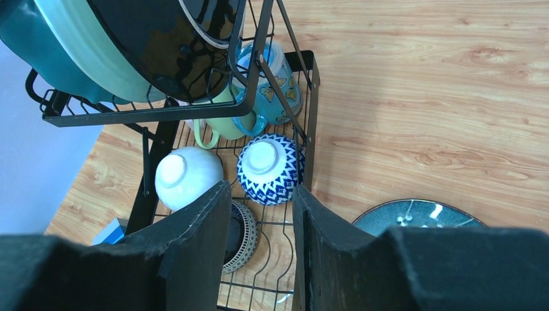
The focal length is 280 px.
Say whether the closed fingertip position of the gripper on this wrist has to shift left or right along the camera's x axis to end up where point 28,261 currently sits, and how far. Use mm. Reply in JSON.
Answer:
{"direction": "left", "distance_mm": 23}

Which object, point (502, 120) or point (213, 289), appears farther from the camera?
point (502, 120)

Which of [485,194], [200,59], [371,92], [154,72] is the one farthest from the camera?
[371,92]

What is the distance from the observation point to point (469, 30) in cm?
45.1

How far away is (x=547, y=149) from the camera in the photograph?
355 millimetres

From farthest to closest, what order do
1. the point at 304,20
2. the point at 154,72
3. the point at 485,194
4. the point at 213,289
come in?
the point at 304,20 → the point at 485,194 → the point at 154,72 → the point at 213,289

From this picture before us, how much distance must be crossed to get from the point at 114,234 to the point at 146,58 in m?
0.423

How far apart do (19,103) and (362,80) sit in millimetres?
685

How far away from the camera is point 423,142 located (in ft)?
1.342

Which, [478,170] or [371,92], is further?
[371,92]

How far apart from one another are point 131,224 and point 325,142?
0.346 metres

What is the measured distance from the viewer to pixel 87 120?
0.305 metres

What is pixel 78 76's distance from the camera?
0.791 ft

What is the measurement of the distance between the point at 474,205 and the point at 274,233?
0.272m

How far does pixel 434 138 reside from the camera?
16.02 inches

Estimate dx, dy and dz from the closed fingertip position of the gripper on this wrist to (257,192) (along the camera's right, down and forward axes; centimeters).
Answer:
(-1.5, 3.9, 25.5)

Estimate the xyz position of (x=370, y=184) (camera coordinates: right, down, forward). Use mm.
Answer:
(147, 46, 412)

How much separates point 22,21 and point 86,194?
50.0cm

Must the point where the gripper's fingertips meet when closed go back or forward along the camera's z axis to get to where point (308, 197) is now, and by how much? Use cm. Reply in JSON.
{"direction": "back", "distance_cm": 3.6}

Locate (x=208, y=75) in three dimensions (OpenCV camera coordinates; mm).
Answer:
(-56, -69, 244)

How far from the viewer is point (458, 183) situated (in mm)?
375

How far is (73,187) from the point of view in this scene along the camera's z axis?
2.067ft

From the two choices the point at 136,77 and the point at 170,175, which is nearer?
the point at 136,77

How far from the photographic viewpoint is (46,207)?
0.653 meters

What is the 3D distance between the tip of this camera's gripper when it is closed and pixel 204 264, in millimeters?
62

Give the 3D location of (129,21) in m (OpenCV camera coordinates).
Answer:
(-0.089, -0.082, 0.172)

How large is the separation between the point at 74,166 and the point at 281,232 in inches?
22.96
